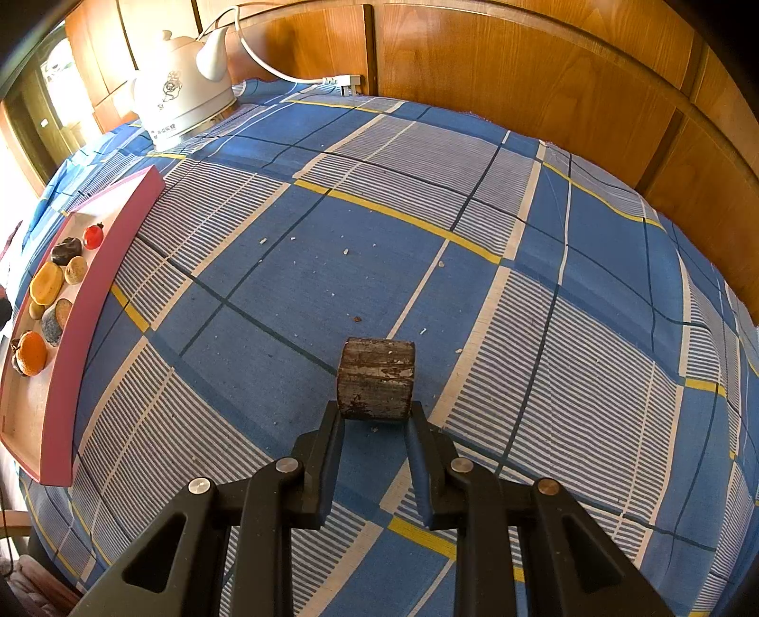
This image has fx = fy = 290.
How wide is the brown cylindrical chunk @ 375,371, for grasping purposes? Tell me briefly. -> Around 0.027 metres, I'd say.
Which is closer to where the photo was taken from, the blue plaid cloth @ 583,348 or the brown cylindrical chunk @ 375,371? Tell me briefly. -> I'd say the brown cylindrical chunk.
